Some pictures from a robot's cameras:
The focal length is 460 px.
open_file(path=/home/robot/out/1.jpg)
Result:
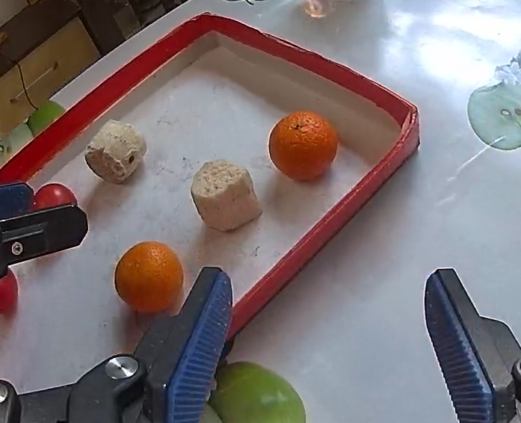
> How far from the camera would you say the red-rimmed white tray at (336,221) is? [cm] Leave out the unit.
21.0
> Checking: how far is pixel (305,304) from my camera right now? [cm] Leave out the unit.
21.4
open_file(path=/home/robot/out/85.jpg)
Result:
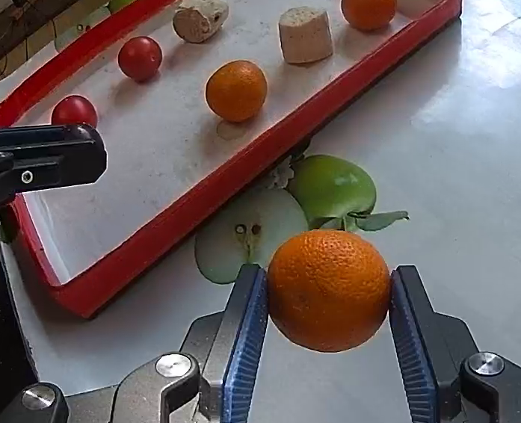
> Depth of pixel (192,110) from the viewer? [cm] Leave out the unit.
28.2
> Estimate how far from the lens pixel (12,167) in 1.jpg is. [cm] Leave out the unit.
29.9
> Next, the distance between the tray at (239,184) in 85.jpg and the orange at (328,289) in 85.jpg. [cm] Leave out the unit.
12.0
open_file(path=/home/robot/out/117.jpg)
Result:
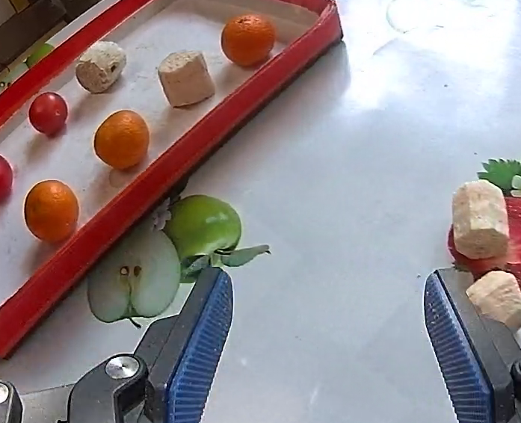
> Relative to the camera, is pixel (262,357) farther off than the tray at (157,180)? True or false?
False
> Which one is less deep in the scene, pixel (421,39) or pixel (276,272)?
pixel (276,272)
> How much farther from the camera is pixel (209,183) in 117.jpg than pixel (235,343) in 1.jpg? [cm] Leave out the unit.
4.1
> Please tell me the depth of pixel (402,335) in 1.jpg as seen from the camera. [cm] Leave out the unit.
19.2
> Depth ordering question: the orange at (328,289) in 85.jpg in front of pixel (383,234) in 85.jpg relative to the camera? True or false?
True
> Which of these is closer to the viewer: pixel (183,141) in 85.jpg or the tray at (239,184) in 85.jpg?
tray at (239,184) in 85.jpg
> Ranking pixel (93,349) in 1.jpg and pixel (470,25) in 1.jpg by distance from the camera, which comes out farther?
pixel (470,25) in 1.jpg
